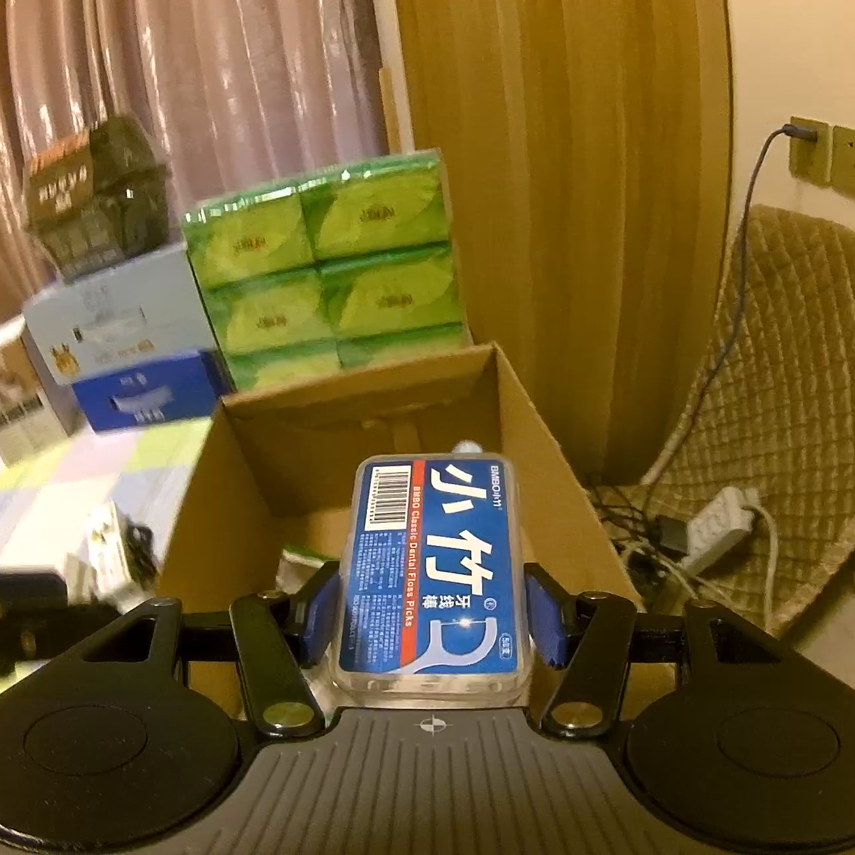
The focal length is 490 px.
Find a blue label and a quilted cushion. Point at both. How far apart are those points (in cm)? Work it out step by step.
Blue label: pixel (431, 568), depth ≈ 12.6 cm
Quilted cushion: pixel (822, 408), depth ≈ 45.2 cm
Offset across the image ≈ 47.5 cm
Depth offset = 45.2 − 12.6 = 32.6 cm
Total distance = √(offset across the image² + depth offset²) = √(47.5² + 32.6²) = 57.6 cm
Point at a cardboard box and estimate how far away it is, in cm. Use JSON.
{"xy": [131, 313], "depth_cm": 47.4}
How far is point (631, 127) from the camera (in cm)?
55.0
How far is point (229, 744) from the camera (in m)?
0.047
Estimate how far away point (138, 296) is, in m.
0.461
